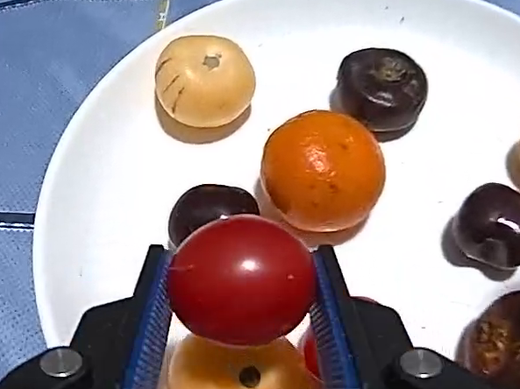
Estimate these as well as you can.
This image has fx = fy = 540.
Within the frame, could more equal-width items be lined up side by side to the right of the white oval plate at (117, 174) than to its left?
Yes.
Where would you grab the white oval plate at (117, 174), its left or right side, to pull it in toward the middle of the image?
Right.
